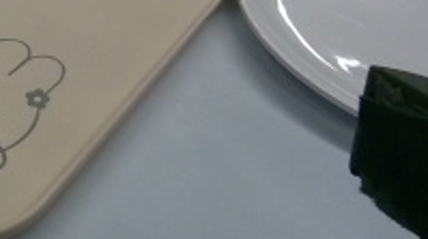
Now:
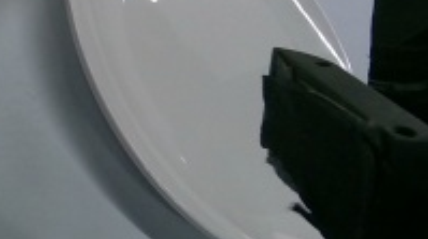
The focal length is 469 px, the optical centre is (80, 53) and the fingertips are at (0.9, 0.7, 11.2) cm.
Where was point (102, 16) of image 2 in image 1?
[277, 22]
